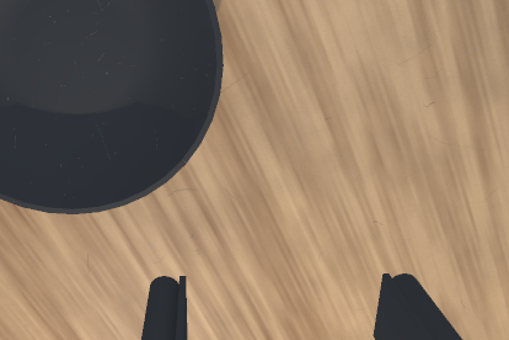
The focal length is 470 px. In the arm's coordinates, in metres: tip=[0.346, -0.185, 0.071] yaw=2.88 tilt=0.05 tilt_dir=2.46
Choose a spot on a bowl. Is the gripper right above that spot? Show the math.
Bowl: pixel (53, 44)
Spot straight below the gripper: (218, 111)
Offset right in the image ≈ -0.086 m
Offset up in the image ≈ 0.037 m
Image right, in the arm's axes = (cos(yaw), sin(yaw)) = (cos(2.88), sin(2.88)) = (-0.966, 0.259)
Image up, in the arm's axes = (-sin(yaw), cos(yaw)) = (-0.259, -0.966)
Move = offset right × image right + offset up × image up = -0.086 × (-0.966, 0.259) + 0.037 × (-0.259, -0.966) = (0.073, -0.058) m
New position = tip + move = (0.346, -0.185) + (0.073, -0.058) = (0.419, -0.243) m
Length of the move = √(0.073² + (-0.058)²) = 0.093 m
Lined up (within 0.02 m)? 0.093 ≥ 0.02, so no
